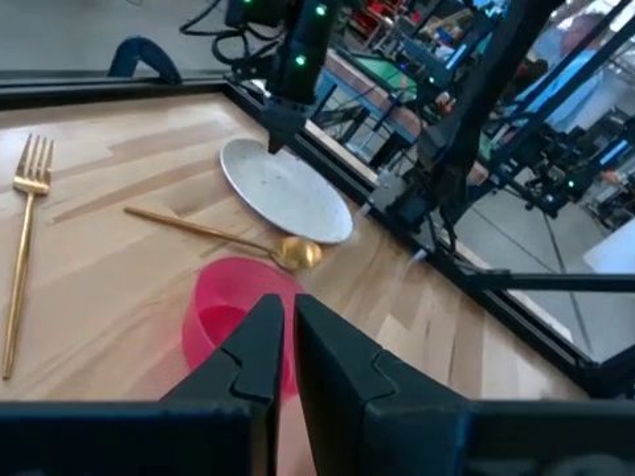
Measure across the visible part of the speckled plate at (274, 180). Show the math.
Real span ~ 20.7 cm
Edges: (224, 148), (349, 235)
Span in pixels = sqrt((349 - 224)**2 + (235 - 148)**2) = 152 px
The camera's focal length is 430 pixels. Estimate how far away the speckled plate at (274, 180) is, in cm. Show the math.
Depth = focal length * real span / span in pixels = 430 * 20.7 / 152 = 58.6 cm
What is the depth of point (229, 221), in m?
0.472
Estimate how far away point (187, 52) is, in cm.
368.8
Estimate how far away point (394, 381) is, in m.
0.064
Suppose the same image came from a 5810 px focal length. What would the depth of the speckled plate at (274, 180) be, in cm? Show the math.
Depth = focal length * real span / span in pixels = 5810 * 20.7 / 152 = 791.2 cm
